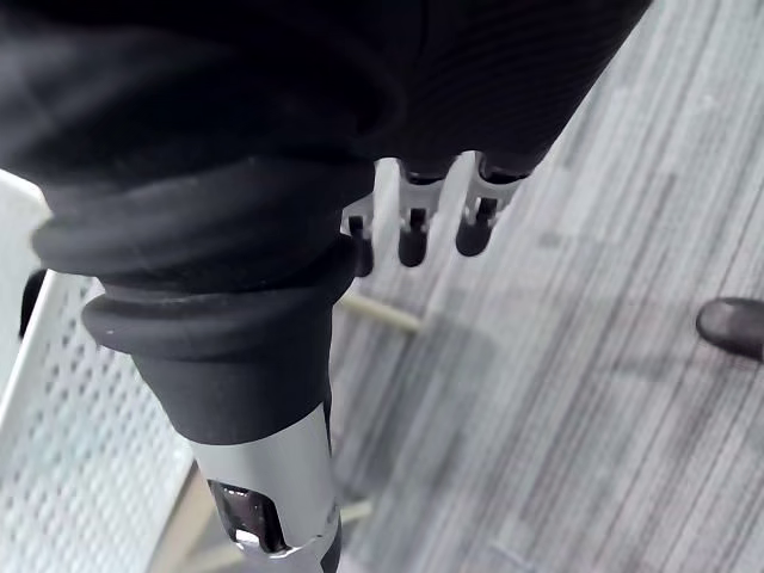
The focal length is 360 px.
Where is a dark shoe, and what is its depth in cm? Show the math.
Position in the image: (731, 325)
Opposite edges: (729, 297), (729, 352)
Size in pixels = 352 - 297 = 55 px
Actual size: about 7.1 cm
Distance from the camera = focal length * actual size / size in pixels = 360 * 7.1 / 55 = 46.5 cm
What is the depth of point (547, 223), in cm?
60.1
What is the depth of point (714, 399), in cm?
45.0
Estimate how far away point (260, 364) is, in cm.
10.8
